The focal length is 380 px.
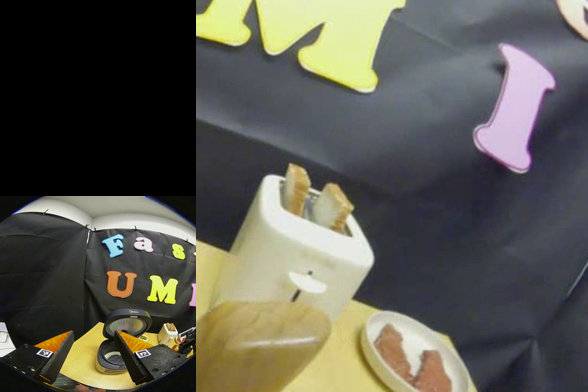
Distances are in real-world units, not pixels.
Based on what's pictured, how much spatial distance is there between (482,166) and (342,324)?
1.765 ft

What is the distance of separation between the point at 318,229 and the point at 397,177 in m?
0.444

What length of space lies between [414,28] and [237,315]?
836 millimetres

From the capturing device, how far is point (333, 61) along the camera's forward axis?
71.6 centimetres

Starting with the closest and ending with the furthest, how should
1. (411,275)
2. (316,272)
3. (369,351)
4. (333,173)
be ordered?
(316,272)
(369,351)
(333,173)
(411,275)

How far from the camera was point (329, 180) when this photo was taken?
0.751 metres

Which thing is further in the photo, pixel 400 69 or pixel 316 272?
pixel 400 69

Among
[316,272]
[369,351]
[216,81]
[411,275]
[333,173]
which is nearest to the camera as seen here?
[316,272]

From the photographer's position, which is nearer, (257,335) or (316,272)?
(257,335)

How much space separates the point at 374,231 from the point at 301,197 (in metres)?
0.415

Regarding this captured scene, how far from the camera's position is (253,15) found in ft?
2.094

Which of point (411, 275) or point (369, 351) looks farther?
point (411, 275)

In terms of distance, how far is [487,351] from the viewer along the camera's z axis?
101.9 centimetres

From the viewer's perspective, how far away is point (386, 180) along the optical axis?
80.0 centimetres

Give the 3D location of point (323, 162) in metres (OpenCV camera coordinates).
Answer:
(-0.132, -0.074, 0.739)

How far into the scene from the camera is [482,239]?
920 mm

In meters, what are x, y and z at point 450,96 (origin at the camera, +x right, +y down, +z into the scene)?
(0.153, -0.246, 0.822)

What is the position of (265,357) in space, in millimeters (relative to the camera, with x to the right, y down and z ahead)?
(-25, 39, 71)

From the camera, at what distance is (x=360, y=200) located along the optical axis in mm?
788

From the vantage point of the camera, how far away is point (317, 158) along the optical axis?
734 mm

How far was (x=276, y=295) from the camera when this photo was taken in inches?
13.16

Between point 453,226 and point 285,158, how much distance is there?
417 millimetres

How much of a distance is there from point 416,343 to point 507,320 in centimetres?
51.3
